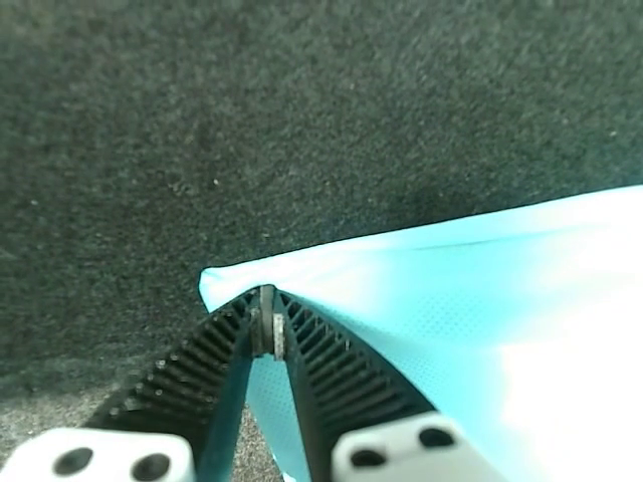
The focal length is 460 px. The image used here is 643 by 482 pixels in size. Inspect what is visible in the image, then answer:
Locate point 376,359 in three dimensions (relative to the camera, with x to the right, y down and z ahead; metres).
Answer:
(0.014, 0.027, 0.098)

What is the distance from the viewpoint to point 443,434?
0.080m

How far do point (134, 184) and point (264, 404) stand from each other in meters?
0.071

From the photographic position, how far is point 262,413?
0.133 metres

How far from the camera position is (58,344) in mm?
132

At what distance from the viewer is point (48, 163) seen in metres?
0.109

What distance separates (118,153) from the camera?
0.357 feet

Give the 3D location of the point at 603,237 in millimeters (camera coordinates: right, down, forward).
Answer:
(78, 1, 122)

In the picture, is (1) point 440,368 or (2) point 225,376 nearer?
(2) point 225,376

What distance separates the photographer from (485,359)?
13.1cm

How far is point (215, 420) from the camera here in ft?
0.281

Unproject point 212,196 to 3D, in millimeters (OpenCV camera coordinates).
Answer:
(-24, -9, 114)

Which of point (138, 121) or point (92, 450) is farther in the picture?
point (138, 121)

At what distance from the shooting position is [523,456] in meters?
0.138

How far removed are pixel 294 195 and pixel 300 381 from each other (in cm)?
4.5

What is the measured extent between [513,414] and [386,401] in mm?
70

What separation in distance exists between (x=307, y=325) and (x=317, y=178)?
36 mm

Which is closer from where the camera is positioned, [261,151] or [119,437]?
[119,437]

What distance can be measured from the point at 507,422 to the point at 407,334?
4.2cm

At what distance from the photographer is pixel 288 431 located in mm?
134

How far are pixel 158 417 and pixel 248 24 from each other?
0.081m
